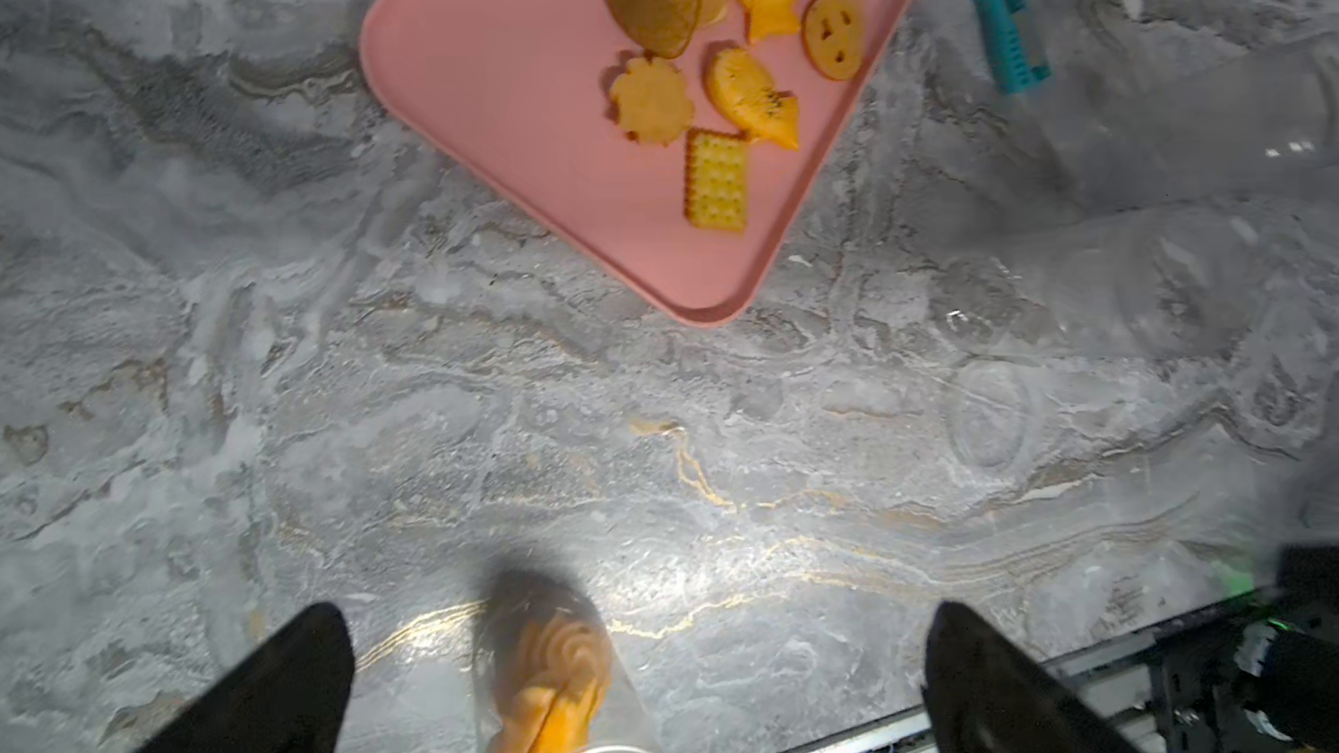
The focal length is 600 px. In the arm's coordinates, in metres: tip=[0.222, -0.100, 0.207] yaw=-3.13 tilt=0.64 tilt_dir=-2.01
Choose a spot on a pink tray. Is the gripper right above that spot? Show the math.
Pink tray: pixel (496, 41)
Where the gripper would land: (512, 466)
Offset right in the picture ~ -0.011 m
Offset up in the picture ~ 0.190 m
Picture right, in the arm's axes = (cos(yaw), sin(yaw)) = (cos(-3.13), sin(-3.13)) = (-1.000, -0.012)
Picture up, in the arm's axes = (-sin(yaw), cos(yaw)) = (0.012, -1.000)
Move = offset right * picture right + offset up * picture up = -0.011 * (-1.000, -0.012) + 0.190 * (0.012, -1.000) = (0.013, -0.190) m
Goal = tip + move = (0.222, -0.100) + (0.013, -0.190) = (0.235, -0.290) m
Distance to move = sqrt(0.013**2 + (-0.190)**2) = 0.190 m
Lined up (within 0.02 m)? 0.190 >= 0.02, so no
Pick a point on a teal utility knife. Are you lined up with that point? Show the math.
Teal utility knife: pixel (1004, 12)
Where the gripper would land: (512, 466)
Offset right in the picture ~ 0.300 m
Offset up in the picture ~ 0.251 m
Picture right, in the arm's axes = (cos(yaw), sin(yaw)) = (cos(-3.13), sin(-3.13)) = (-1.000, -0.012)
Picture up, in the arm's axes = (-sin(yaw), cos(yaw)) = (0.012, -1.000)
Move = offset right * picture right + offset up * picture up = 0.300 * (-1.000, -0.012) + 0.251 * (0.012, -1.000) = (-0.297, -0.255) m
Goal = tip + move = (0.222, -0.100) + (-0.297, -0.255) = (-0.075, -0.355) m
Distance to move = sqrt((-0.297)**2 + (-0.255)**2) = 0.391 m
Lined up (within 0.02 m)? 0.391 >= 0.02, so no
